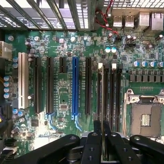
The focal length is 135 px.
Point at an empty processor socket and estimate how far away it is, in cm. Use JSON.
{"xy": [146, 115], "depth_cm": 21.9}
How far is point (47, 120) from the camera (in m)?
0.221
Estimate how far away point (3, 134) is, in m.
0.197
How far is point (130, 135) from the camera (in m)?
0.219
